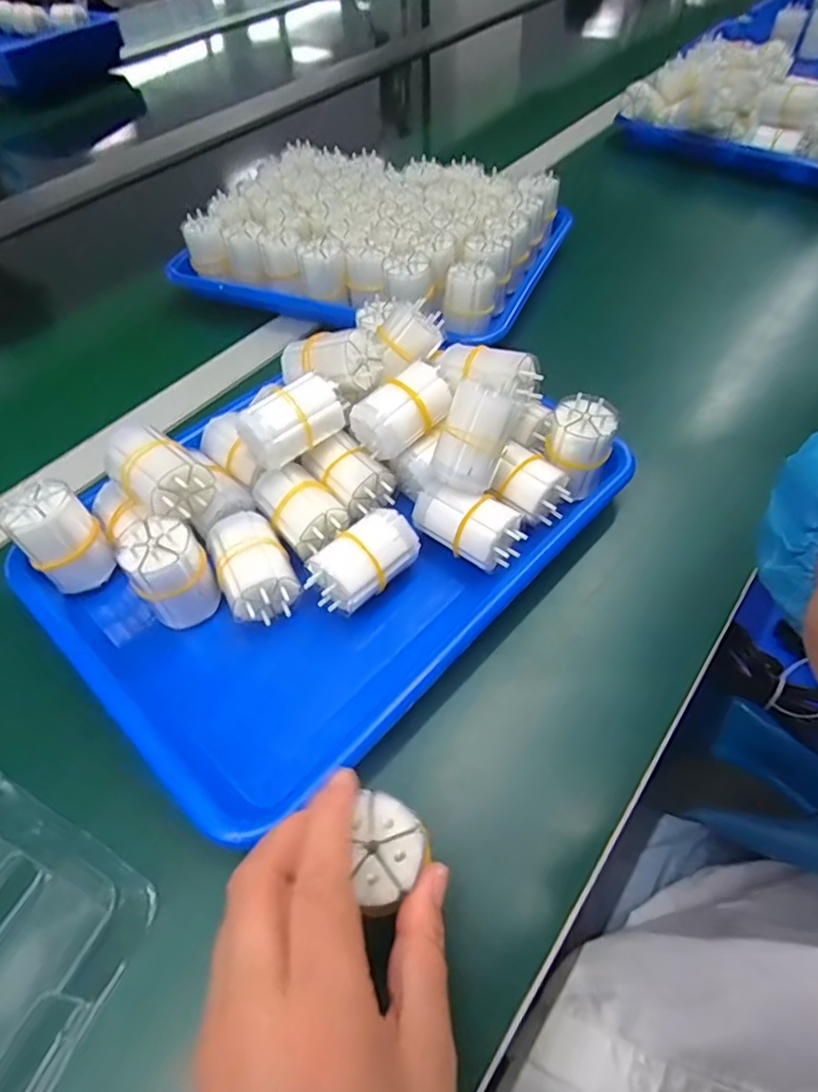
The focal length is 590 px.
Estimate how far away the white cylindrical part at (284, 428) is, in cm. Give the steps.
Edges: (247, 448), (338, 393)
Real size ≈ 6.5 cm
Size in the image = √((338 − 247)² + (448 − 393)²) = 106 px
Depth = focal length × real size / size in the image = 590 × 6.5 / 106 = 36.2 cm
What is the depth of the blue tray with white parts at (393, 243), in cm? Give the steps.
Edges: (186, 217), (552, 258)
Real size ≈ 34.1 cm
Size in the image = √((552 − 186)² + (258 − 217)²) = 368 px
Depth = focal length × real size / size in the image = 590 × 34.1 / 368 = 54.7 cm
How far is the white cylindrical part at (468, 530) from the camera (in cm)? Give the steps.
Edges: (415, 502), (518, 555)
Real size ≈ 6.8 cm
Size in the image = √((518 − 415)² + (555 − 502)²) = 116 px
Depth = focal length × real size / size in the image = 590 × 6.8 / 116 = 34.6 cm
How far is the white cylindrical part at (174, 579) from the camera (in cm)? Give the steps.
Edges: (140, 519), (197, 626)
Real size ≈ 6.7 cm
Size in the image = √((197 − 140)² + (626 − 519)²) = 121 px
Depth = focal length × real size / size in the image = 590 × 6.7 / 121 = 32.7 cm
